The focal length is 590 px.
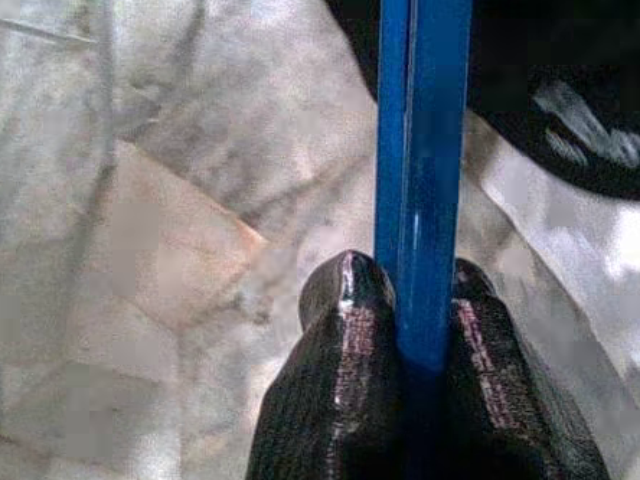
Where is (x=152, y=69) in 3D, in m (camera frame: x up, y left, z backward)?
(0.304, 0.301, -1.074)

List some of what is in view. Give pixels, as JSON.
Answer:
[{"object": "thin blue hanger", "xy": [424, 98]}]

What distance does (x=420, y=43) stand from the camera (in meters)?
0.068

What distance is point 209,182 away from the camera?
95.5 cm

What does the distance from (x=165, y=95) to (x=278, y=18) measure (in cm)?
29.0

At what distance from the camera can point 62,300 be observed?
0.850 meters

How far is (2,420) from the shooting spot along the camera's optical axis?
0.769 m

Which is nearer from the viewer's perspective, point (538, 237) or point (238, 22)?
point (538, 237)

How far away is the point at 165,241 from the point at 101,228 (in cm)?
10.0

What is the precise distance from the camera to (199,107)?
1.033 meters

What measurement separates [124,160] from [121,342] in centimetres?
31.1

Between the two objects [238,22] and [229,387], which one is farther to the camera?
[238,22]

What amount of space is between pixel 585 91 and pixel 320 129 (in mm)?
594

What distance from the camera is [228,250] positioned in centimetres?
89.4

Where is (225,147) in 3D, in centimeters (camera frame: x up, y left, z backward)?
(15.3, 15.8, -99.2)

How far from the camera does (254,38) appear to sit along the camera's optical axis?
44.49 inches

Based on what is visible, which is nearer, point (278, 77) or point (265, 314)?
point (265, 314)

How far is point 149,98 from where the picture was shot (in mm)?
1039
